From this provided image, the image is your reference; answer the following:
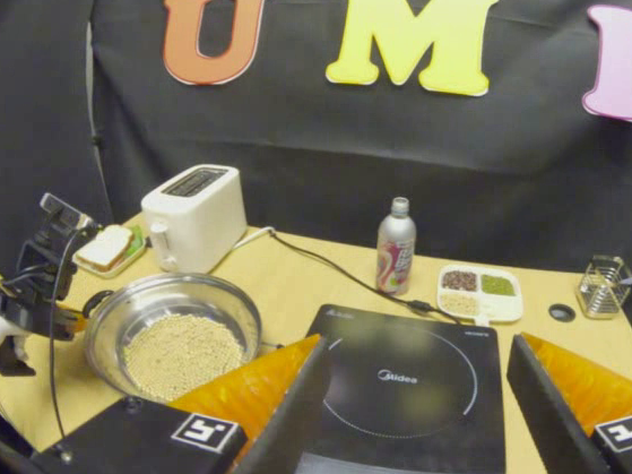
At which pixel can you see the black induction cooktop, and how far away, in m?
(413, 398), 0.387 m

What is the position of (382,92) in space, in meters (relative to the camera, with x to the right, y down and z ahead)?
(0.136, -0.364, 0.742)

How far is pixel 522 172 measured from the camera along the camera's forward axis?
0.703m

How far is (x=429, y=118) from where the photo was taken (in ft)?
2.404

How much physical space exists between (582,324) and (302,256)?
23.06 inches

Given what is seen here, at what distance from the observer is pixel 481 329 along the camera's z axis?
19.28 inches

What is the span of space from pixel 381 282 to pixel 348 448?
0.383m

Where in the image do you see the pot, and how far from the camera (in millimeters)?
(165, 296), 576 millimeters

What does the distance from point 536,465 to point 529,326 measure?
299mm

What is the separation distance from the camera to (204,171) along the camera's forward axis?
80.0 centimetres

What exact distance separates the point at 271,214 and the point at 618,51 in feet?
3.224

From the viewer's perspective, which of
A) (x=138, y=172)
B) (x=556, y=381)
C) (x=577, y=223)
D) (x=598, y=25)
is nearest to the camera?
(x=556, y=381)

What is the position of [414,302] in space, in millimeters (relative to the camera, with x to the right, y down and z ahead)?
(167, 132, 612)

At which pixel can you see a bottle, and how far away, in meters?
(396, 246), 0.597 meters

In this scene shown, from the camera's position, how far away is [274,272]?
2.438 feet

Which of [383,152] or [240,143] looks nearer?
[383,152]

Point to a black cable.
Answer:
[421, 307]

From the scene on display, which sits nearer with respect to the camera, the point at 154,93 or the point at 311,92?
the point at 311,92

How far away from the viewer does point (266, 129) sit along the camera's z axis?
0.871 meters

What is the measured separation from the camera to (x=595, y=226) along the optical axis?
2.243 ft

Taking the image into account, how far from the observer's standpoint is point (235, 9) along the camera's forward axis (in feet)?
2.414

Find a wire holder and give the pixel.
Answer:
(603,285)
